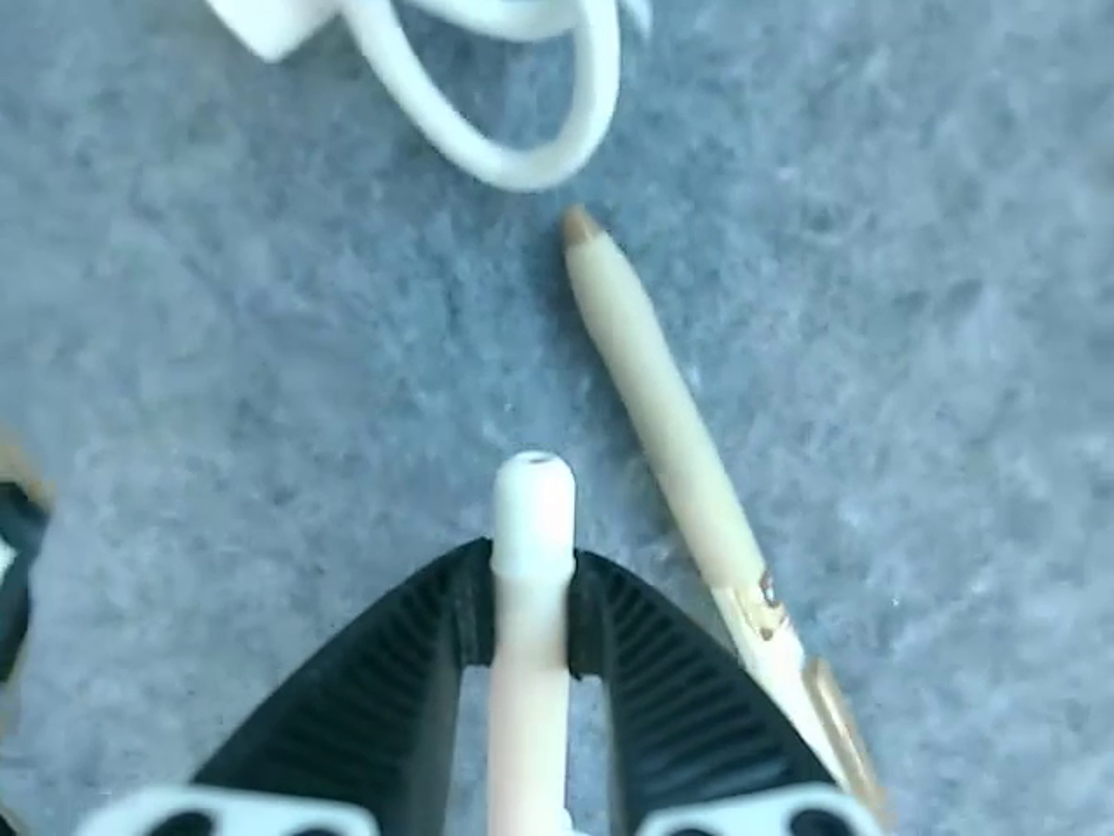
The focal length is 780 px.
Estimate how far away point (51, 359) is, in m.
0.131
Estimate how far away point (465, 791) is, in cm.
14.9
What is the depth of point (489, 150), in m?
0.120
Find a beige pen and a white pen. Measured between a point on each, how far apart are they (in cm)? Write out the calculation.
Beige pen: at (686, 471), depth ≈ 13.2 cm
White pen: at (530, 507), depth ≈ 11.7 cm
Offset in the image plane ≈ 2.6 cm
Depth offset = 13.2 - 11.7 = 1.5 cm
Straight-line distance = √(offset in the image plane² + depth offset²) = √(2.6² + 1.5²) = 3.0 cm
